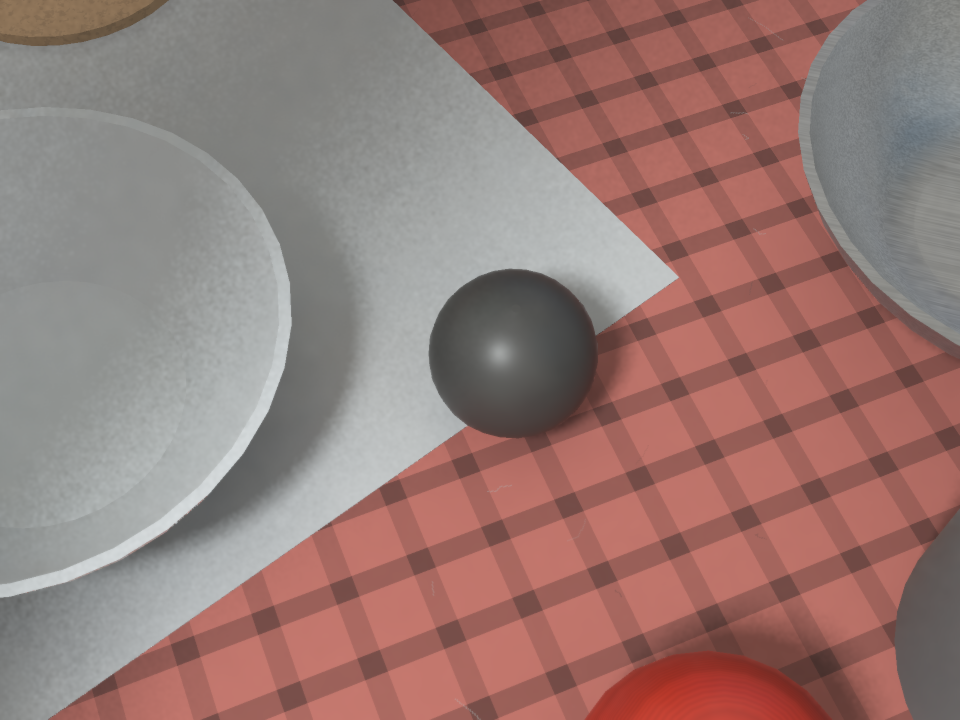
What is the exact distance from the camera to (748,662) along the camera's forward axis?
27.2cm

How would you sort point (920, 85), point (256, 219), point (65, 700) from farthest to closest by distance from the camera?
point (920, 85), point (256, 219), point (65, 700)

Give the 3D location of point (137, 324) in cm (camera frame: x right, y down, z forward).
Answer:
(-9.3, -1.0, 35.7)

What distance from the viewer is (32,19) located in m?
0.41

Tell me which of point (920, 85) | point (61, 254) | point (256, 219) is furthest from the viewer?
point (920, 85)

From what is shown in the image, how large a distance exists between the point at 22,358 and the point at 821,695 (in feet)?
0.73

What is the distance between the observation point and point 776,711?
259 mm

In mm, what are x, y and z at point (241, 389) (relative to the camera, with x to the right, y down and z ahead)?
(-59, 7, 329)

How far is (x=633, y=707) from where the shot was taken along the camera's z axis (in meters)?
0.26

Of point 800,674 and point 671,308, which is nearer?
point 800,674

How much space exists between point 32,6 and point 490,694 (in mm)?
260

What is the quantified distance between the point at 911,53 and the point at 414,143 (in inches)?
5.80

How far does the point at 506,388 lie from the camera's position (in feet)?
1.03

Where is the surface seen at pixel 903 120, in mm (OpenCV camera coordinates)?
(124, -70, 387)

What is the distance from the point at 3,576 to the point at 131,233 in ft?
0.34

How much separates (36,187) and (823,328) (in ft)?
0.72

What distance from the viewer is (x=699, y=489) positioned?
340mm

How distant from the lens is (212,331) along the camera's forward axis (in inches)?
13.68

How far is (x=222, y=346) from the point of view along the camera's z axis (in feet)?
1.13

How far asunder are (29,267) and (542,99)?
0.16 metres

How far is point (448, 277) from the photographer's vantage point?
0.37 m

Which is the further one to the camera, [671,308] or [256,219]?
[671,308]
